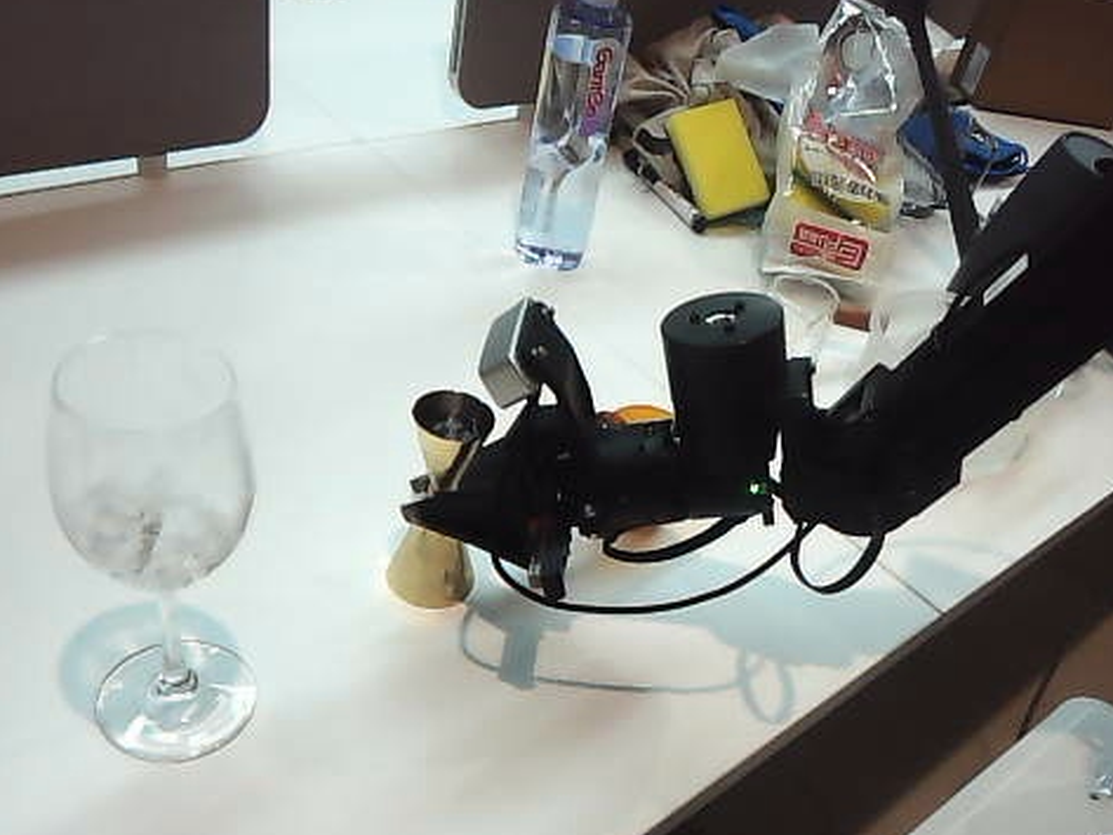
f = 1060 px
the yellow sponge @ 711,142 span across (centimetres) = 7.2
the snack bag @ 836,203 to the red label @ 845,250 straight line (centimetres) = 5.2
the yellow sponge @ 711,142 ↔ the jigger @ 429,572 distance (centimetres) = 60.8
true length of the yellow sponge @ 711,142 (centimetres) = 10.5
